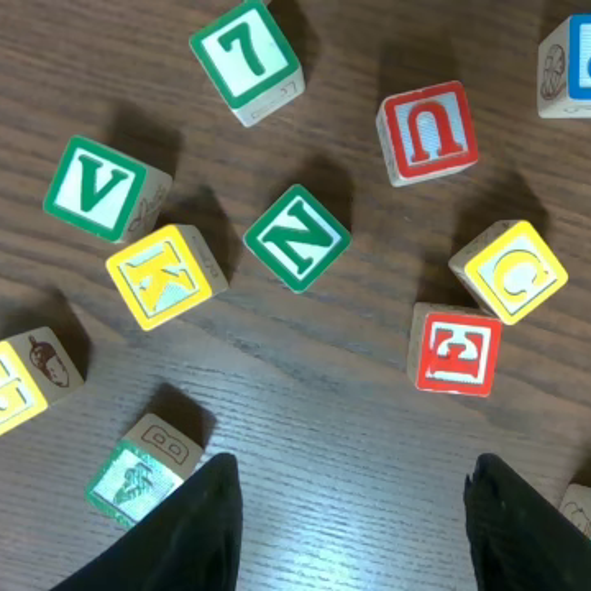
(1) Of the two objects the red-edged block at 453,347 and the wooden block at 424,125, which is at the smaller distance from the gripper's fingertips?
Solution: The red-edged block
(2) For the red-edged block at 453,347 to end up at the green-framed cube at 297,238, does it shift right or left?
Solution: Left
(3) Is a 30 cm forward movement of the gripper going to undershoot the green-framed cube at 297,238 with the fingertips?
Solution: Nope
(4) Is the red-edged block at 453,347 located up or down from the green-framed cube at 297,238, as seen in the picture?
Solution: Down
